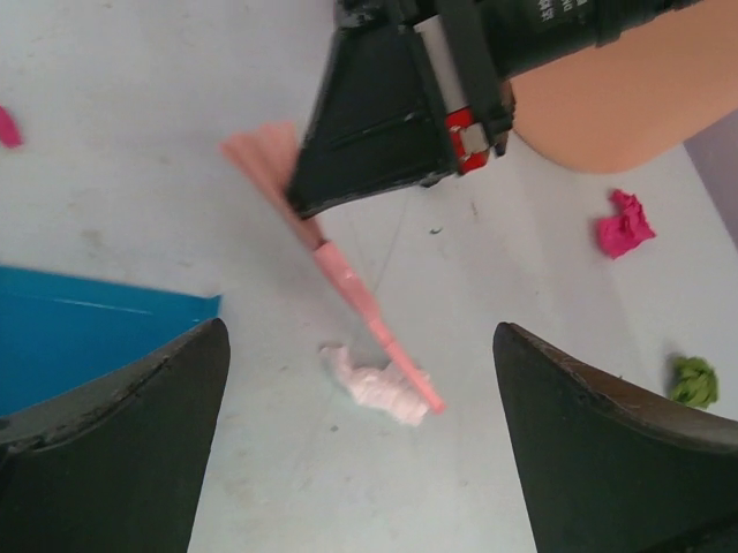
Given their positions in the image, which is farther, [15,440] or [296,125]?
[296,125]

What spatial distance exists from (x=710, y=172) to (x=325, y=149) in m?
0.561

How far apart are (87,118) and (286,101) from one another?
0.461 ft

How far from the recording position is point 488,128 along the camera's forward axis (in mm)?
157

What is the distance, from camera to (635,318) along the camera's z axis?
17.07 inches

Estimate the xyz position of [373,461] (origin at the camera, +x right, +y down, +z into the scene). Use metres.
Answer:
(0.002, 0.114, 0.305)

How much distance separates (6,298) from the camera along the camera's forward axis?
26.4 centimetres

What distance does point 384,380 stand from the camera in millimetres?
314

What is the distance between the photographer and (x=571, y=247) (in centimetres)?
43.7

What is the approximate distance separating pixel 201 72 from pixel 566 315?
0.344m

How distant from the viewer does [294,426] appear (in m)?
0.296

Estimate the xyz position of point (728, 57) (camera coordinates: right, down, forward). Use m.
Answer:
(0.245, -0.150, 0.338)

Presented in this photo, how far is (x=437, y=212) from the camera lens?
1.305 feet

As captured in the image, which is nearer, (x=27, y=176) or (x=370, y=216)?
(x=27, y=176)

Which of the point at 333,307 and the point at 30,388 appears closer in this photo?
the point at 30,388

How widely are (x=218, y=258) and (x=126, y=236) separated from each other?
2.22 inches

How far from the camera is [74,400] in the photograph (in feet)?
0.289

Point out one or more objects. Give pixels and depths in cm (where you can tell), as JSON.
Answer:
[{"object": "white scrap", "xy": [379, 388], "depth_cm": 31.1}, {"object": "handle", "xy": [374, 317]}, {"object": "magenta wad", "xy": [624, 224], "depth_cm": 46.4}, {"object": "green wad", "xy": [693, 380], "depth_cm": 40.6}, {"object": "blue dustpan", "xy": [45, 334], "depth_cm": 26.5}]
